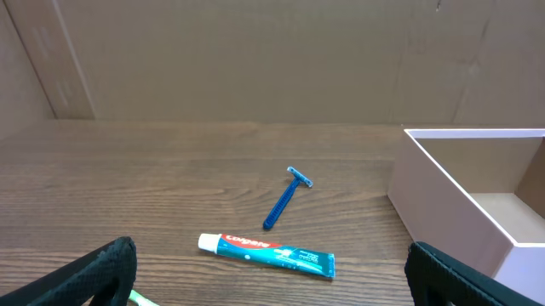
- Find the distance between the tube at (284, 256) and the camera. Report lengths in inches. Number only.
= 11.1
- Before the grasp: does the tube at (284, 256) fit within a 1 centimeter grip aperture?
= No
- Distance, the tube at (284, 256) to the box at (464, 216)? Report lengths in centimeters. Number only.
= 16.6
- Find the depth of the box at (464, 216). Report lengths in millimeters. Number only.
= 229
